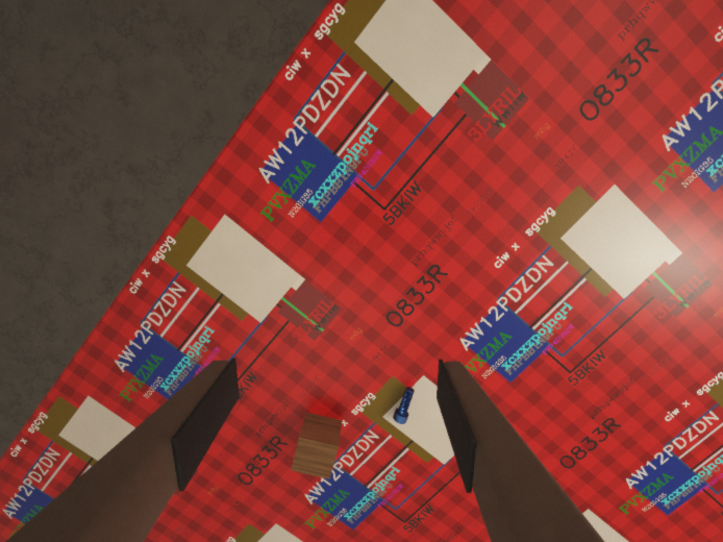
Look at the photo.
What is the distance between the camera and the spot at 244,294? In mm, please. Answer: 220 millimetres
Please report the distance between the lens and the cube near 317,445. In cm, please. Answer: 21.4 centimetres
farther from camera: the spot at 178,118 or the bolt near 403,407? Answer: The spot at 178,118
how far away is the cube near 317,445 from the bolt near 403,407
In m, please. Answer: 0.058 metres
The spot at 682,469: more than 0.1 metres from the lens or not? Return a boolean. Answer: True
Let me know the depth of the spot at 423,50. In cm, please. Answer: 18.6 centimetres
